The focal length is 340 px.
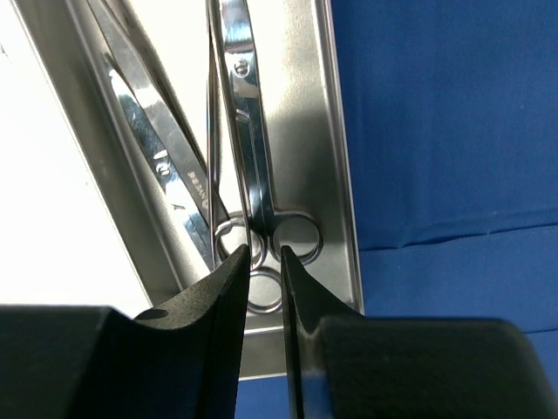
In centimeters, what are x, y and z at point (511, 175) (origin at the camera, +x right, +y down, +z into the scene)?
(9.9, -1.5, 14.3)

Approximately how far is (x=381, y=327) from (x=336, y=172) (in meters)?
0.116

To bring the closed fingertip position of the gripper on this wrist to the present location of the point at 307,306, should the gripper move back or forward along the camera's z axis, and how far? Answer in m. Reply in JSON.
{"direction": "back", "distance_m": 0.068}

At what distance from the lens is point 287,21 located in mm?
120

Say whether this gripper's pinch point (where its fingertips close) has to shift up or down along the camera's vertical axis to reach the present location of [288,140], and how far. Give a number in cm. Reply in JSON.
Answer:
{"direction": "up", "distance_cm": 4.6}

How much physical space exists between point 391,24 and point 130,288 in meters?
0.170

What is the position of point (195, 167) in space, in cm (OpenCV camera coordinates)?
(-3.5, -1.9, 14.4)

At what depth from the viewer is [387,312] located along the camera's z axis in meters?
0.178

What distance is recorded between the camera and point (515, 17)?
0.118m

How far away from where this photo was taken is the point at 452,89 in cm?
13.0

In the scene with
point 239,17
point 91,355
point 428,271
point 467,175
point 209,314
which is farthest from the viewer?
point 428,271

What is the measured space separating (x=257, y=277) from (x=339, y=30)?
0.371 feet

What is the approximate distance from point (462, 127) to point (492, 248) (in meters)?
0.062

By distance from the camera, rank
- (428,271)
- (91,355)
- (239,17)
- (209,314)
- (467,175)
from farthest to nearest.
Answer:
1. (428,271)
2. (467,175)
3. (239,17)
4. (209,314)
5. (91,355)

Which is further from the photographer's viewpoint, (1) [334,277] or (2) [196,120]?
(1) [334,277]

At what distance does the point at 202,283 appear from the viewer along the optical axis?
0.099m

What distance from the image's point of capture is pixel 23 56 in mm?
130

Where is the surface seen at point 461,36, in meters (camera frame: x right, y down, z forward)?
(0.066, -0.063, 0.121)

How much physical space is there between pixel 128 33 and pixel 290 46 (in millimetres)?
59

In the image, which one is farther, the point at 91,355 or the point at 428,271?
the point at 428,271

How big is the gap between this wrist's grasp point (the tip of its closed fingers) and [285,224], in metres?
0.016

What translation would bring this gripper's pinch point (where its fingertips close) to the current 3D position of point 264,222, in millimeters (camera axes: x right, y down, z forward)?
(0, -13, 6)

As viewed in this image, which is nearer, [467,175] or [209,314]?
[209,314]

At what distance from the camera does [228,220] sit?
0.156 meters

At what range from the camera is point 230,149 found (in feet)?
0.464

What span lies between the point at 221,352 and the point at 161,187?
0.093 meters

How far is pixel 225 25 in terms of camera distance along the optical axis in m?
0.121
